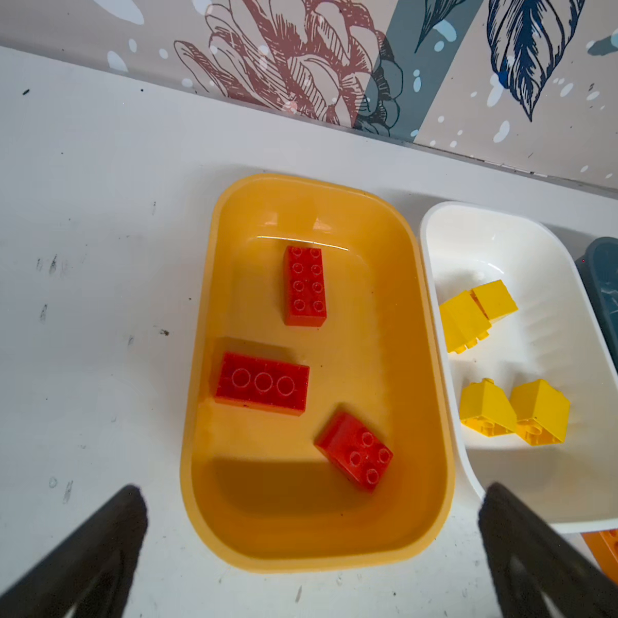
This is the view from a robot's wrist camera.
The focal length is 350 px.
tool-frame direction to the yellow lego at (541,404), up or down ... down
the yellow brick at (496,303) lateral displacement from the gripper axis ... right: 17.2 cm
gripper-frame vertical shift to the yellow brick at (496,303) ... down: 5.8 cm
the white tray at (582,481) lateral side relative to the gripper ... right
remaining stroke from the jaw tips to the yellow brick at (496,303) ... 22.3 cm
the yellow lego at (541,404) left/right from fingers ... right: 19.4 cm
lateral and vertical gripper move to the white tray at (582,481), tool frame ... right: 22.6 cm, then down: 16.7 cm
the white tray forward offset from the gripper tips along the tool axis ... 13.1 cm
